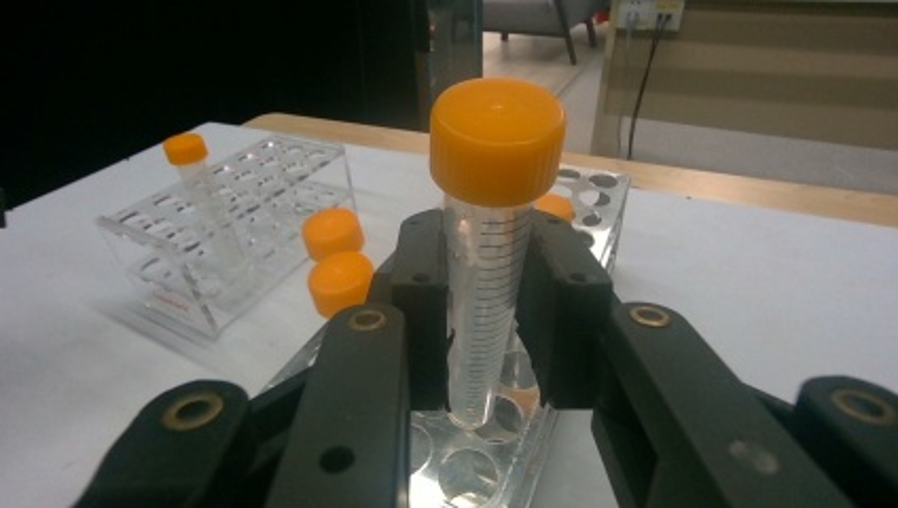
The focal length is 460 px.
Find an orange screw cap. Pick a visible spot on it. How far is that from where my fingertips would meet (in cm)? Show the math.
Where the fingertips would meet: at (484, 289), depth ≈ 11.2 cm
Orange screw cap: at (331, 227), depth ≈ 16.4 cm
Ahead = object depth - fingertip depth = 16.4 - 11.2 = 5.2 cm
Right of the fingertips ≈ -5.0 cm
Down from the fingertips ≈ -1.8 cm
Straight-line distance = √(ahead² + right² + down²) = √(5.2² + (-5.0)² + (-1.8)²) = 7.4 cm
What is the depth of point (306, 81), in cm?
127.9
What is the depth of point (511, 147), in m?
0.07
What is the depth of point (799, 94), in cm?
123.1
